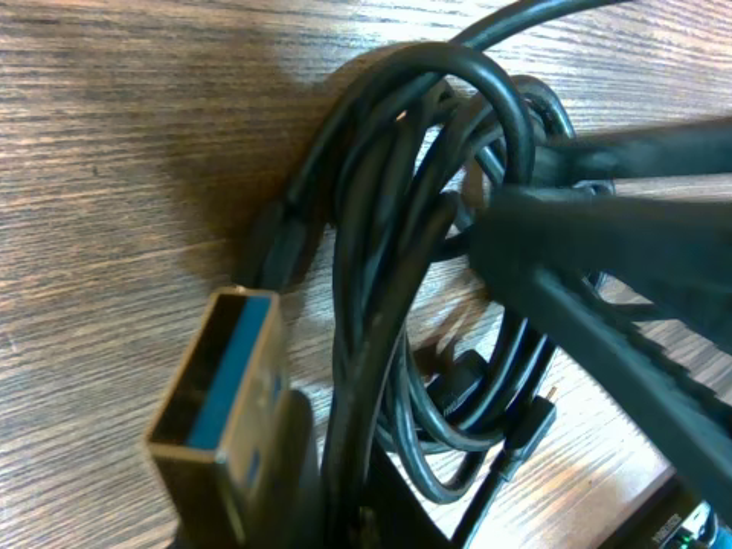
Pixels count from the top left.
how far is the spot at pixel <25, 397> from the spot at pixel <243, 261> in real life
(Unit: cm) Digits only. Answer: 5.3
Give the depth of the spot at pixel <25, 397> relative to the camera. (Unit: cm) Digits only. Answer: 9.5
Distance of the spot at pixel <362, 314> from the lens? (Unit: cm) Digits only. Answer: 10.9
Checking: how far is the spot at pixel <130, 292> from my camera right now? (Unit: cm) Digits only. Answer: 10.2
